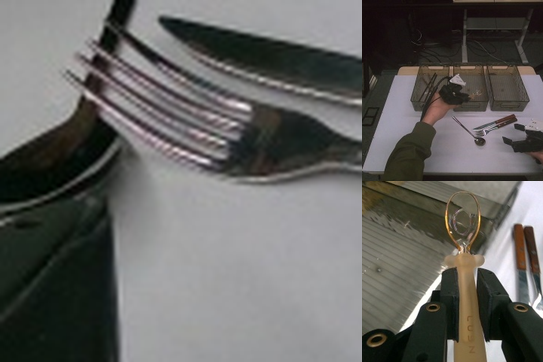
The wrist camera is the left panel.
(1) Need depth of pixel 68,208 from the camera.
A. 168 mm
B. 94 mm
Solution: B
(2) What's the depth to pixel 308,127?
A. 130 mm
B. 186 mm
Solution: B
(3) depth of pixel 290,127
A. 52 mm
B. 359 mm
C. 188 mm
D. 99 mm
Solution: C
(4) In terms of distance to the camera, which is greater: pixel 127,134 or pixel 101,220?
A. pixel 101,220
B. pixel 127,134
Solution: B
